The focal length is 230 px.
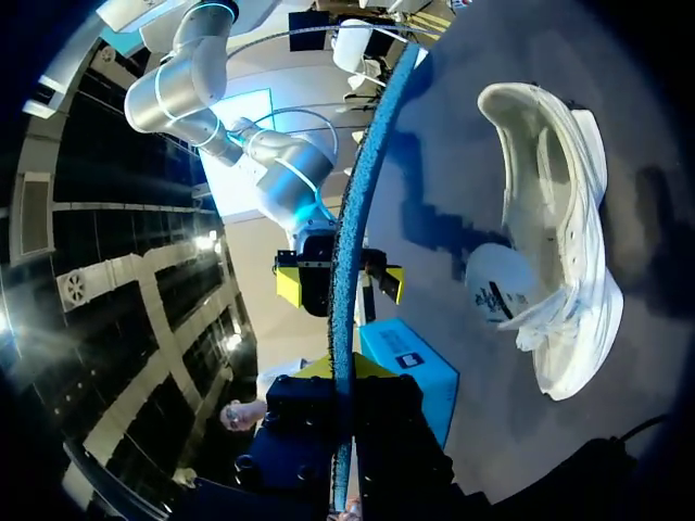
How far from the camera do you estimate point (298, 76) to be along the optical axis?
5.586 ft

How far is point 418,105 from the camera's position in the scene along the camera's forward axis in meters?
0.378

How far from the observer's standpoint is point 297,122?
5.935 ft

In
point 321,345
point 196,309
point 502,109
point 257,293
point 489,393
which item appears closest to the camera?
point 502,109

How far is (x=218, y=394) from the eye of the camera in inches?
160.11

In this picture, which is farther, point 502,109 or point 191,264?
point 191,264

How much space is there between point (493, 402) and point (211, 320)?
18.483 feet

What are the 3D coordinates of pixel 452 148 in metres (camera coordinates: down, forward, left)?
(-0.200, 0.323, -0.182)

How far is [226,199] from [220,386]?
464.0 cm

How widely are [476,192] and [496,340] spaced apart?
0.755 feet

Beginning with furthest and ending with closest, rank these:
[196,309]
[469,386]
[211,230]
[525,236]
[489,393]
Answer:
[211,230]
[196,309]
[469,386]
[489,393]
[525,236]

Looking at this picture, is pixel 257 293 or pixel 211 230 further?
pixel 211 230

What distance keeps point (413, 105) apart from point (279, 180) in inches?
13.12

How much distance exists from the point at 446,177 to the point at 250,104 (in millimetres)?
1633

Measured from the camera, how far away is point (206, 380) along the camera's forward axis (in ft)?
12.674

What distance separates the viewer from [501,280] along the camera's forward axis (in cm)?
13.2

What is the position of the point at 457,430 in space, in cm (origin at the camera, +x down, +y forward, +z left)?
(38.0, 38.1, -25.9)

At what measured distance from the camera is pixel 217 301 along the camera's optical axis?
16.448 feet

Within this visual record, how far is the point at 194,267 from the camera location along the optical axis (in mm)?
4355

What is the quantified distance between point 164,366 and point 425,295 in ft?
14.265

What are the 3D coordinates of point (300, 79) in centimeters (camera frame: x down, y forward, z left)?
(-187.8, 171.9, 45.4)

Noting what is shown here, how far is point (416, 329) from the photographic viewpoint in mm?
602

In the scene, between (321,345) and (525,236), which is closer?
(525,236)
